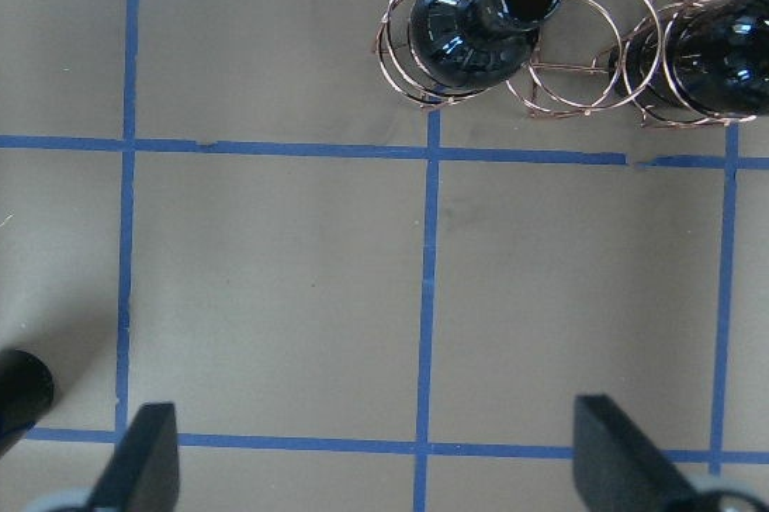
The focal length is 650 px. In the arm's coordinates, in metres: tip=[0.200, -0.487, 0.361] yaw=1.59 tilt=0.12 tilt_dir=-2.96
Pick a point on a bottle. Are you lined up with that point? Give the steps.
Bottle: at (477, 16)
Where the gripper would land: (348, 259)
Offset right in the image: about 0.058 m
Offset up in the image: about 0.135 m
Image right, in the arm's axes = (cos(yaw), sin(yaw)) = (cos(1.59), sin(1.59)) = (-0.019, 1.000)
Image up, in the arm's axes = (-sin(yaw), cos(yaw)) = (-1.000, -0.019)
Move = offset right * image right + offset up * image up = 0.058 * (-0.019, 1.000) + 0.135 * (-1.000, -0.019) = (-0.136, 0.055) m
Target = tip + move = (0.200, -0.487) + (-0.136, 0.055) = (0.064, -0.432) m
Distance to move = sqrt((-0.136)^2 + 0.055^2) = 0.147 m
Lined up (within 0.02 m)? 0.147 >= 0.02, so no
